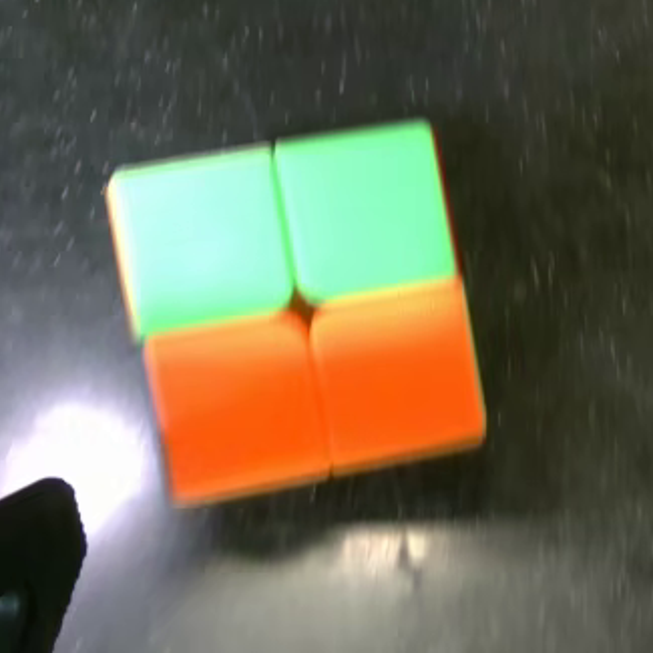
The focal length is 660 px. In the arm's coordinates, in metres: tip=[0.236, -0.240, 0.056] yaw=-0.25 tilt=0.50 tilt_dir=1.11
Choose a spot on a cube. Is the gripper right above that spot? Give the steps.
Cube: at (300, 312)
Where the gripper would land: (371, 429)
Gap right in the image ≈ -0.015 m
Gap up in the image ≈ 0.027 m
Image right, in the arm's axes = (cos(yaw), sin(yaw)) = (cos(-0.25), sin(-0.25)) = (0.969, -0.247)
Image up, in the arm's axes = (-sin(yaw), cos(yaw)) = (0.247, 0.969)
Move = gap right * image right + gap up * image up = -0.015 * (0.969, -0.247) + 0.027 * (0.247, 0.969) = (-0.008, 0.030) m
New position = tip + move = (0.236, -0.240) + (-0.008, 0.030) = (0.228, -0.210) m
Length of the move = sqrt((-0.008)^2 + 0.030^2) = 0.031 m
Lined up (within 0.02 m)? 0.031 >= 0.02, so no
